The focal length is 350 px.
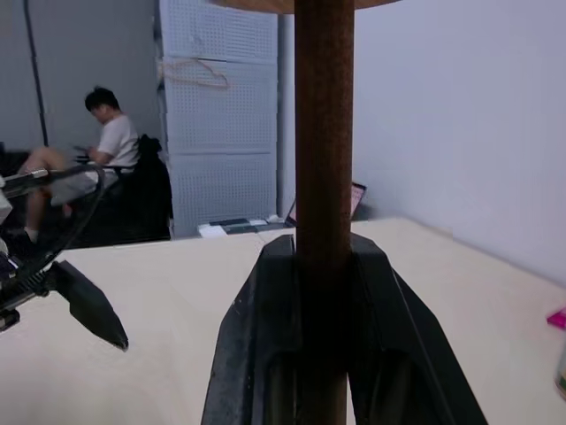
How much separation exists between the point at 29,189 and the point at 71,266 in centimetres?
6.2

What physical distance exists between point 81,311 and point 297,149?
0.23 metres

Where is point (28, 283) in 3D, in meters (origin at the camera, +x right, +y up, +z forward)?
(-0.175, -0.050, 0.242)

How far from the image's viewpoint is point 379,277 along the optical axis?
0.227 ft

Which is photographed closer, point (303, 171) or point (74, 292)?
point (303, 171)

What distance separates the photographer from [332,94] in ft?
0.22

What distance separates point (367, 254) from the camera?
75 mm

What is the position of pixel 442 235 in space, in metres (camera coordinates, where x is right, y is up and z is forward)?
(0.375, -0.052, 0.794)

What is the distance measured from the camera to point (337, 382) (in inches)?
3.03

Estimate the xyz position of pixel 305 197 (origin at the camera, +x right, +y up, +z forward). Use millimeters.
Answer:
(6, 3, 72)

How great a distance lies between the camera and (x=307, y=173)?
0.07m

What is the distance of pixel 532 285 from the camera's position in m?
0.57

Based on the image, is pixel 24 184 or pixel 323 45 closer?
pixel 323 45

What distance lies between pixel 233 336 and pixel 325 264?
0.078ft

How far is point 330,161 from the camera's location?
6.9 centimetres

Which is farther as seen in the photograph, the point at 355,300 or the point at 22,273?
the point at 22,273

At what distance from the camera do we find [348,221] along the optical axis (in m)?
0.07

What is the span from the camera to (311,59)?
67mm

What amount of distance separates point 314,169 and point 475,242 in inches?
31.36
